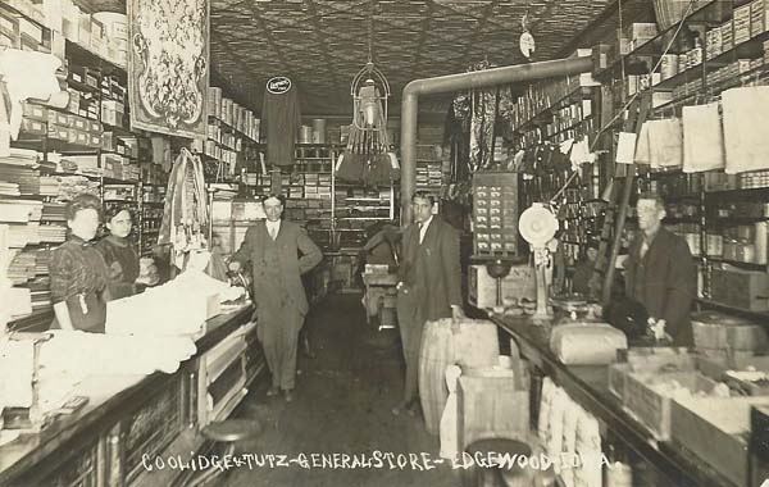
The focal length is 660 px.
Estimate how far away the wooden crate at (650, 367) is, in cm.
219.7
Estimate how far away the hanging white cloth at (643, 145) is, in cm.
400.4
